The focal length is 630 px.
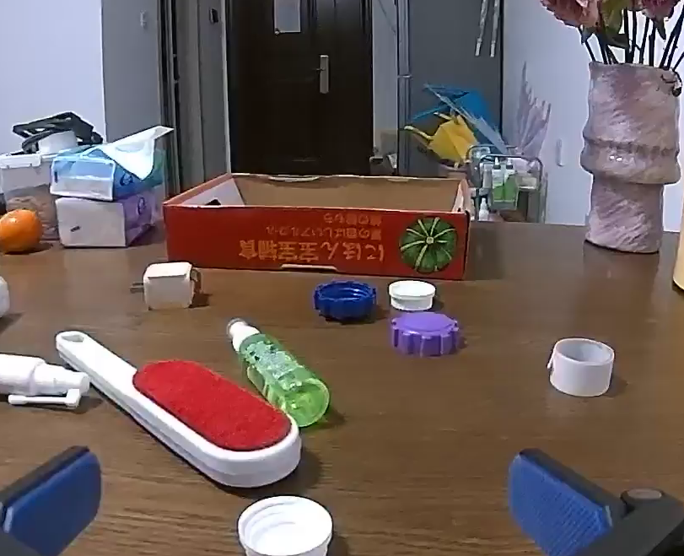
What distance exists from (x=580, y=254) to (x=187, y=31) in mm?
4037

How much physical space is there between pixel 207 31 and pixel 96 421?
179.87 inches

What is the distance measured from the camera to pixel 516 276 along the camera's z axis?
65.7 centimetres

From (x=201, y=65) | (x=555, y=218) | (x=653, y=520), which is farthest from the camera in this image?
(x=201, y=65)

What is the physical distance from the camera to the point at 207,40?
441.7 centimetres

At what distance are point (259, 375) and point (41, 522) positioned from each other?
29.6 centimetres

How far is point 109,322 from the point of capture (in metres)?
0.53

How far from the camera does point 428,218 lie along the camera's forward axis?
24.40 inches

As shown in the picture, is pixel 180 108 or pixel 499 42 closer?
pixel 499 42

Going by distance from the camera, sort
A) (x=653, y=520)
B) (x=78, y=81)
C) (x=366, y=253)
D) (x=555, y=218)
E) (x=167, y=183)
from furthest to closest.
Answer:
(x=167, y=183) > (x=78, y=81) > (x=555, y=218) > (x=366, y=253) > (x=653, y=520)

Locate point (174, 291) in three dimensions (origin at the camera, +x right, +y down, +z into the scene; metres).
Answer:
(-0.152, 0.012, 0.556)

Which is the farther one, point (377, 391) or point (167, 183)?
point (167, 183)

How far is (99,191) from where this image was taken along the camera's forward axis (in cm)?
74.9

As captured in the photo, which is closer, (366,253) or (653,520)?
(653,520)

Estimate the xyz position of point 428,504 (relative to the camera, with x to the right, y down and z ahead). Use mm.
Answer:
(44, 114, 301)

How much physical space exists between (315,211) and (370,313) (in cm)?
13.9

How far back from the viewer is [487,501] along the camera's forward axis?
0.30 m

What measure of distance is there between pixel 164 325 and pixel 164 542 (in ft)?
0.91

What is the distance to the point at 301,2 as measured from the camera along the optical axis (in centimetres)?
468.2

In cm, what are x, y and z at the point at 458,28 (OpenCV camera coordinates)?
(62.0, -131.2, 308.8)

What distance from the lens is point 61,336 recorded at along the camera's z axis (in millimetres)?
443

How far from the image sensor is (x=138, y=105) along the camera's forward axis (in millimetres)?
3310

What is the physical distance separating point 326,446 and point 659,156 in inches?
23.31
